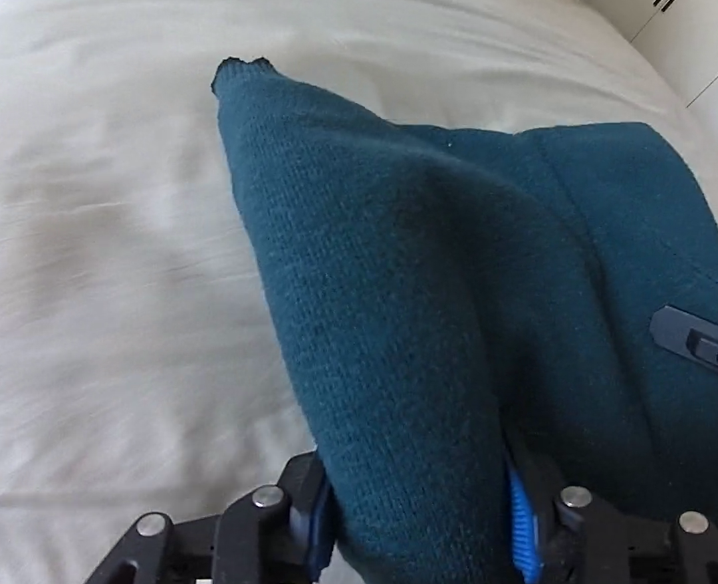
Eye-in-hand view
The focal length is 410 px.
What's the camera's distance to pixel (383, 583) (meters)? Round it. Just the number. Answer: 0.08
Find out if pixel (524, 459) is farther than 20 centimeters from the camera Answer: no
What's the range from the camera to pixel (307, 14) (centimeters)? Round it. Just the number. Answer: 35
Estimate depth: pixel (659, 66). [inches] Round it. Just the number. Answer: 51
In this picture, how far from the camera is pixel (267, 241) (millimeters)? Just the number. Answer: 125
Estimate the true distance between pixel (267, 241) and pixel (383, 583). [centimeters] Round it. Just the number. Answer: 10
